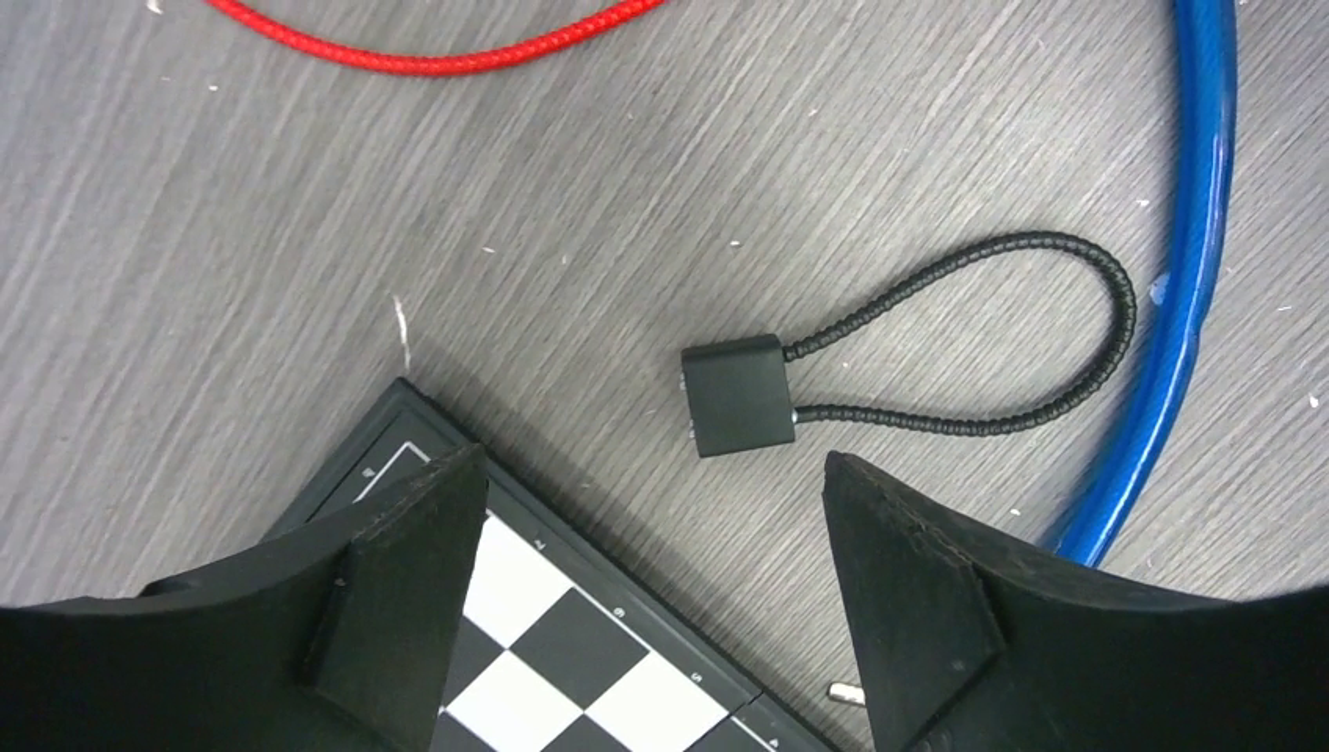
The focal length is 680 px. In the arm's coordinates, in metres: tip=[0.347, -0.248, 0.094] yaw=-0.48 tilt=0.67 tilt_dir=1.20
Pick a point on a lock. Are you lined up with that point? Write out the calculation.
Lock: at (738, 395)
Where the gripper would land if lowered straight down: (674, 384)
Error right in the picture ≈ 0.020 m
Error up in the picture ≈ 0.001 m
Picture right, in the arm's axes = (cos(yaw), sin(yaw)) = (cos(-0.48), sin(-0.48)) = (0.887, -0.462)
Picture up, in the arm's axes = (-sin(yaw), cos(yaw)) = (0.462, 0.887)
Move = error right × picture right + error up × picture up = 0.020 × (0.887, -0.462) + 0.001 × (0.462, 0.887) = (0.018, -0.008) m
Target = tip + move = (0.347, -0.248) + (0.018, -0.008) = (0.365, -0.256) m
Length of the move = √(0.018² + (-0.008)²) = 0.01970 m
Lined up (within 0.02 m)? 0.01970 < 0.02, so yes
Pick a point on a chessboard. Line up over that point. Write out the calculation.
Chessboard: at (549, 627)
Where the gripper would land if lowered straight down: (674, 384)
Error right in the picture ≈ -0.042 m
Error up in the picture ≈ -0.080 m
Picture right, in the arm's axes = (cos(yaw), sin(yaw)) = (cos(-0.48), sin(-0.48)) = (0.887, -0.462)
Picture up, in the arm's axes = (-sin(yaw), cos(yaw)) = (0.462, 0.887)
Move = error right × picture right + error up × picture up = -0.042 × (0.887, -0.462) + (-0.080) × (0.462, 0.887) = (-0.074, -0.052) m
Target = tip + move = (0.347, -0.248) + (-0.074, -0.052) = (0.273, -0.300) m
Length of the move = √((-0.074)² + (-0.052)²) = 0.090 m
Lined up before moving (within 0.02 m)? 0.090 ≥ 0.02, so no
